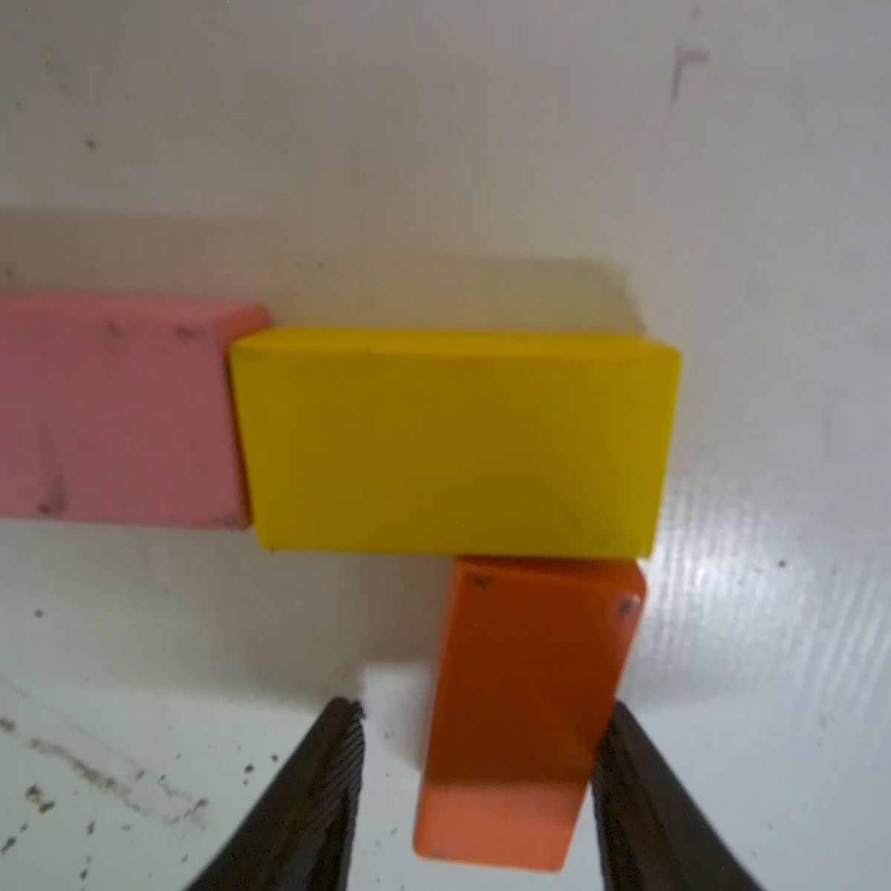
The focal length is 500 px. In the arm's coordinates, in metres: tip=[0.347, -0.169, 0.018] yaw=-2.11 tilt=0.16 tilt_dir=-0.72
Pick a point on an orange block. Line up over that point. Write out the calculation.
Orange block: pixel (523, 696)
Where the gripper would land: (478, 723)
Gap right in the image ~ 0.007 m
Gap up in the image ~ 0.017 m
Image right, in the arm's axes = (cos(yaw), sin(yaw)) = (cos(-2.11), sin(-2.11)) = (-0.513, -0.858)
Image up, in the arm's axes = (-sin(yaw), cos(yaw)) = (0.858, -0.513)
Move = gap right * image right + gap up * image up = 0.007 * (-0.513, -0.858) + 0.017 * (0.858, -0.513) = (0.011, -0.015) m
Target = tip + move = (0.347, -0.169) + (0.011, -0.015) = (0.358, -0.184) m
Distance to move = sqrt(0.011**2 + (-0.015)**2) = 0.019 m
Lined up already (within 0.02 m)? 0.019 < 0.02, so yes
